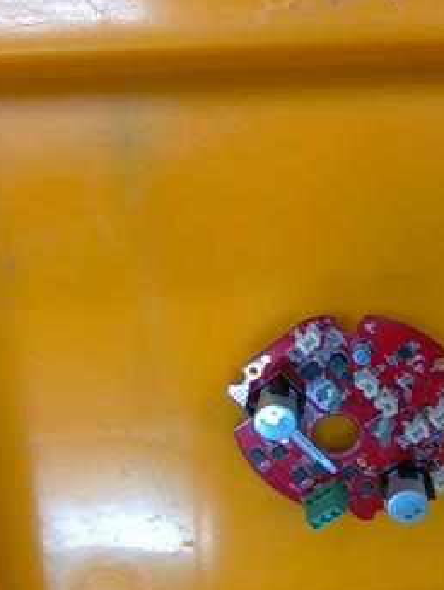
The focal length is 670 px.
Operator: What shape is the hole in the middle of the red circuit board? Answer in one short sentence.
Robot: The hole is round.
Operator: Depth reading at the point at (98, 374)?
Robot: 25.9 centimetres.
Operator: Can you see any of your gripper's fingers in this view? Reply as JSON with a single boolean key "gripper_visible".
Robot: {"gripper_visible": false}
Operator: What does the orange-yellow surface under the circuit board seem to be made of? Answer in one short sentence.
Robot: It seems to be made of smooth, shiny plastic.
Operator: Based on this photo, what's the distance between the point at (400, 306) and the board near (356, 420)?
Robot: 4.7 centimetres.
Operator: How far does the camera sit from the board near (356, 420)?
Robot: 25.1 centimetres.
